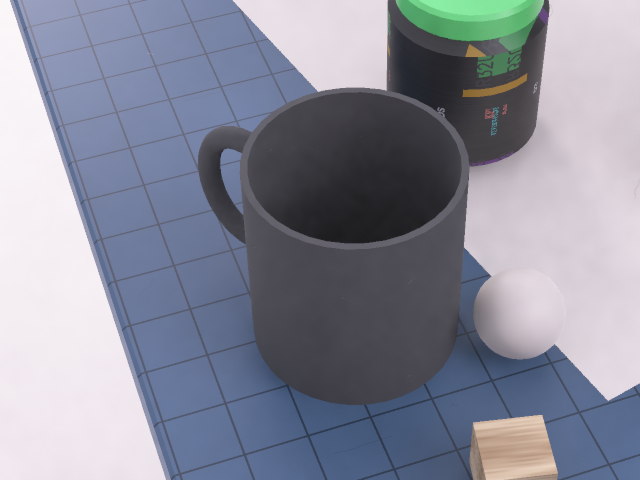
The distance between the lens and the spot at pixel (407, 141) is twenty-five inches.
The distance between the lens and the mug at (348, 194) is twenty-six inches.
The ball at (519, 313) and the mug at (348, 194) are four inches apart.
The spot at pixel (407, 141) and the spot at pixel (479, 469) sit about six inches from each other.
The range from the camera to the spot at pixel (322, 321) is twenty-three inches.
